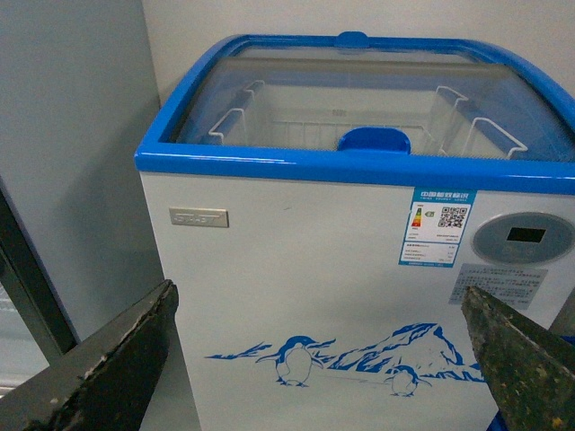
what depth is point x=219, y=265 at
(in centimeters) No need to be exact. 46 centimeters
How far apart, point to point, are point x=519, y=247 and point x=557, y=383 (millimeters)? 394 millimeters
